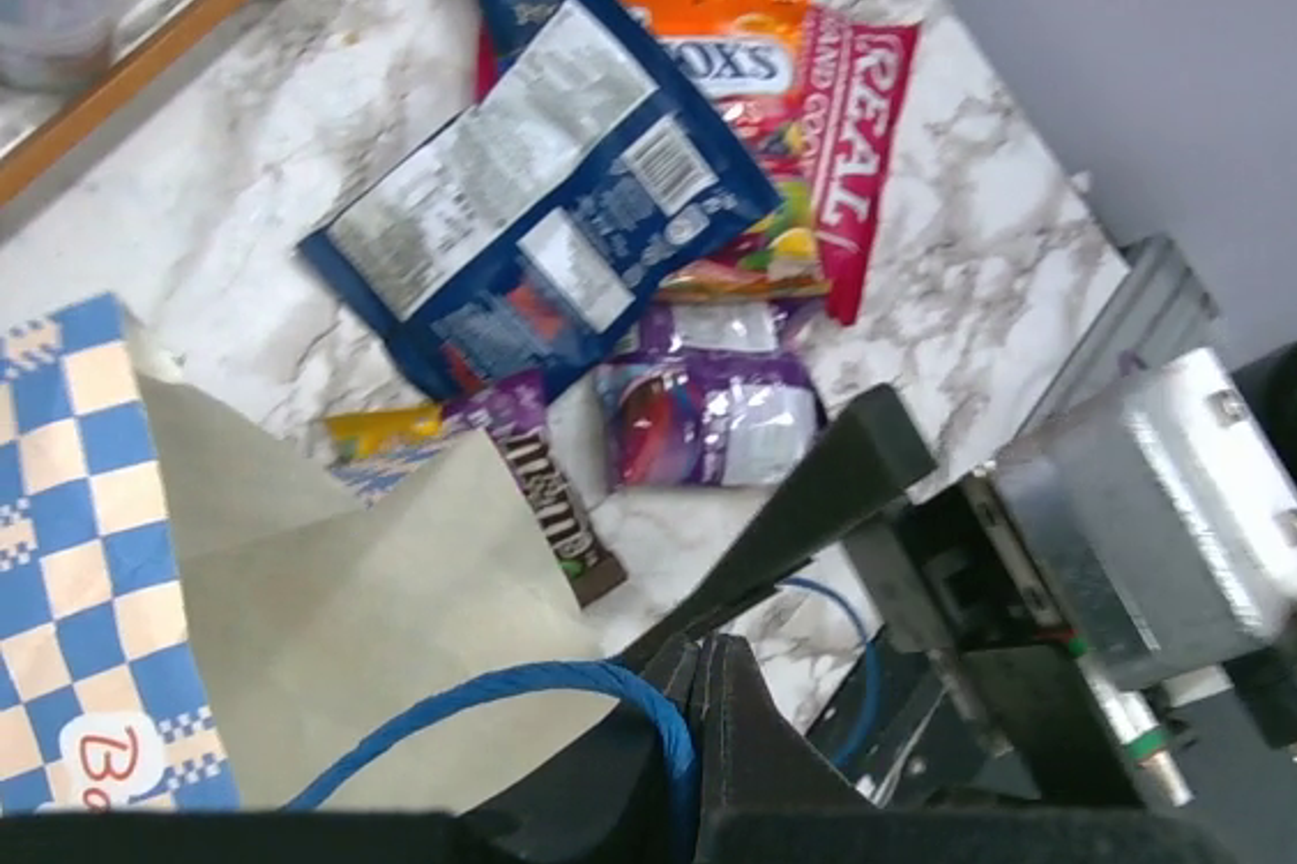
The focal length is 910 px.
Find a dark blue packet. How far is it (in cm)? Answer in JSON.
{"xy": [524, 233], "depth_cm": 42.5}
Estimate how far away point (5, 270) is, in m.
0.379
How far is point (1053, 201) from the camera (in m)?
0.691
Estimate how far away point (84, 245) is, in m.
0.393
